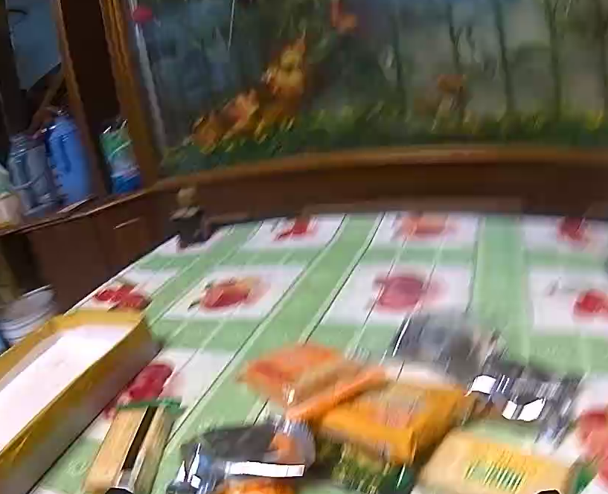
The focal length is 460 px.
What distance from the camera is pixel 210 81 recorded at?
4.814 feet

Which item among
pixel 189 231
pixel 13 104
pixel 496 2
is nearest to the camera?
pixel 189 231

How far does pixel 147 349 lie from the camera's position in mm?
434

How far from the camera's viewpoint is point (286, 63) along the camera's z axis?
52.79 inches

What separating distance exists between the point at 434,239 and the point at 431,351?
0.982ft

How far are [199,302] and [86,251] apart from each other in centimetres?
127.8

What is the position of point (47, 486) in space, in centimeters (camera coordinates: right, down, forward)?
(-21.2, 17.6, 28.9)

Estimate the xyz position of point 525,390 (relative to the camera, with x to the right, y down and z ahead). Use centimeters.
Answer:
(14.8, 9.0, 26.8)

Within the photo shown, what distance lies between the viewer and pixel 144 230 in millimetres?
1635

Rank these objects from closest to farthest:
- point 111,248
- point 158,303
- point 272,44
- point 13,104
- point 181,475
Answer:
point 181,475 → point 158,303 → point 272,44 → point 111,248 → point 13,104

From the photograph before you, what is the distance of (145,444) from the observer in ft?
0.97

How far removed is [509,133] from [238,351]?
3.683 ft

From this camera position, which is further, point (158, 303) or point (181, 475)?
point (158, 303)

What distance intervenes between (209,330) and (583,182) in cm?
114.1

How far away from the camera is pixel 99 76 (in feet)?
5.32

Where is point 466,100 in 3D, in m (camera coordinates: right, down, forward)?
(0.461, -0.456, 1.256)

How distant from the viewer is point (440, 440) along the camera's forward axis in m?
0.25

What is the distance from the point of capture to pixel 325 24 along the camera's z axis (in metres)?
1.28

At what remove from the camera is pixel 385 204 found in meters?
1.36

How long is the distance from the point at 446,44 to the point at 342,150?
0.46 meters

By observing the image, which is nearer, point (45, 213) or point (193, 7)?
point (193, 7)

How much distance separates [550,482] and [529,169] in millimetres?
1154

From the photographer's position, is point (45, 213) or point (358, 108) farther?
point (45, 213)
